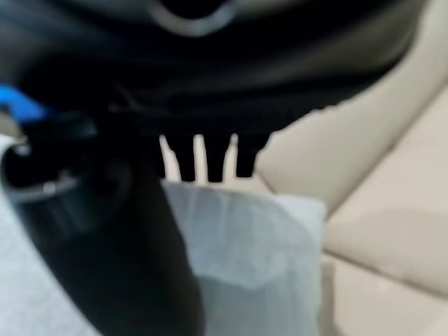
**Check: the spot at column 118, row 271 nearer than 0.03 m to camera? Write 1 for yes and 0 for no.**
0

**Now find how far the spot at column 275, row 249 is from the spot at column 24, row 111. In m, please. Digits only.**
0.125

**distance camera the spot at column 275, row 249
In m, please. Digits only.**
0.136

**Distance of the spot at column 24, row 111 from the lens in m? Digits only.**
0.057

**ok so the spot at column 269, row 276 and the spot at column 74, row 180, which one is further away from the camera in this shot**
spot at column 269, row 276

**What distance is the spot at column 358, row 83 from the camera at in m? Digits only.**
0.064

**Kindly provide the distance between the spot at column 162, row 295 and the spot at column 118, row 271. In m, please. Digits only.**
0.016

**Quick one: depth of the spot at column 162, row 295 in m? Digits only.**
0.070

